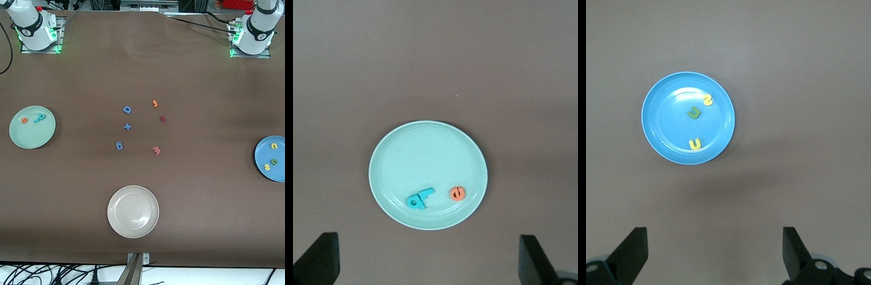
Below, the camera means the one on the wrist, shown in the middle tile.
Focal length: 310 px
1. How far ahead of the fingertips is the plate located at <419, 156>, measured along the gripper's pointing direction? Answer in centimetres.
about 36.3 centimetres
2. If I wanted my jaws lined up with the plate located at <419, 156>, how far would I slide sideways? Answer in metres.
left by 0.041 metres
